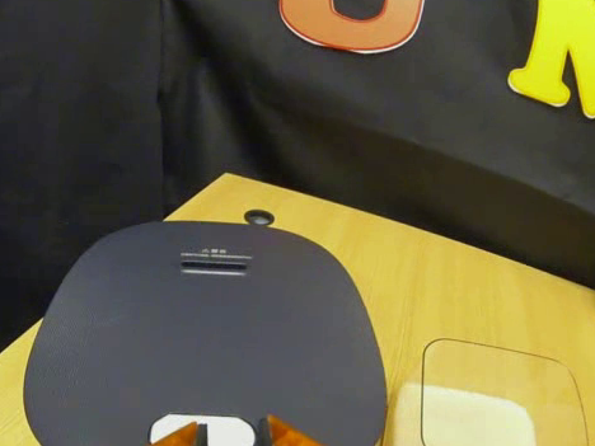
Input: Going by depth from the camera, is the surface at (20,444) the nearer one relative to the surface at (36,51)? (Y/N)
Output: Y
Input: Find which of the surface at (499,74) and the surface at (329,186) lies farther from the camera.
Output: My answer is the surface at (329,186).
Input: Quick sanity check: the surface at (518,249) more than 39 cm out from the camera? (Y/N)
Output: Y
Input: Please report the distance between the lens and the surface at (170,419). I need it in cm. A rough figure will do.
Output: It's 15 cm away.
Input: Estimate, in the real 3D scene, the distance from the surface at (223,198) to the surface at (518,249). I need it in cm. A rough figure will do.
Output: Roughly 55 cm in a straight line.
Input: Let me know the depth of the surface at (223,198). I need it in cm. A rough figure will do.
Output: Close to 69 cm.
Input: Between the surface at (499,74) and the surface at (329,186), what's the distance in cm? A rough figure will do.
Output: It's about 39 cm.
